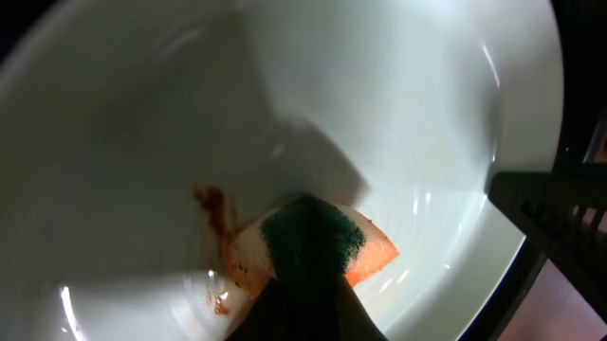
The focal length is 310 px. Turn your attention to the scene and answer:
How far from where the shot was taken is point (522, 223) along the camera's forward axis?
126 mm

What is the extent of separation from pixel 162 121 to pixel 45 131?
0.072 ft

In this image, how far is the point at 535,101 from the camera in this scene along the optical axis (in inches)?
4.70

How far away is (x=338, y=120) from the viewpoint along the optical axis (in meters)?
0.094

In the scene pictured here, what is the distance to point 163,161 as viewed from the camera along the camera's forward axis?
76 mm

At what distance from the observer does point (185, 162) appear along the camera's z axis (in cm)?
7.9

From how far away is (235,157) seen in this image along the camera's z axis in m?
0.084

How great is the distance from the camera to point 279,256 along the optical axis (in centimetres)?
8.6

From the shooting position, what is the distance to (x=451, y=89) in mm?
109

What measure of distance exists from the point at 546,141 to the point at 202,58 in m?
0.139

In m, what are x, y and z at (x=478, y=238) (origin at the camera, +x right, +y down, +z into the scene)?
(0.086, 0.034, 0.153)

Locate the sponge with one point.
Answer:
(318, 240)

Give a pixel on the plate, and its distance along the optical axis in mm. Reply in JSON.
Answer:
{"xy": [398, 113], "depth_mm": 103}

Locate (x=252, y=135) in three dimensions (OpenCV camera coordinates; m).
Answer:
(-0.014, -0.010, 0.084)

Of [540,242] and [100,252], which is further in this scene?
[540,242]

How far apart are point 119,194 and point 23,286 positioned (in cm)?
2.8

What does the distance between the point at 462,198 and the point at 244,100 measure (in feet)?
0.362

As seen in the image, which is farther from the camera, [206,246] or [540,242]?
[540,242]

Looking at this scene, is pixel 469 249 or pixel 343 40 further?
pixel 469 249
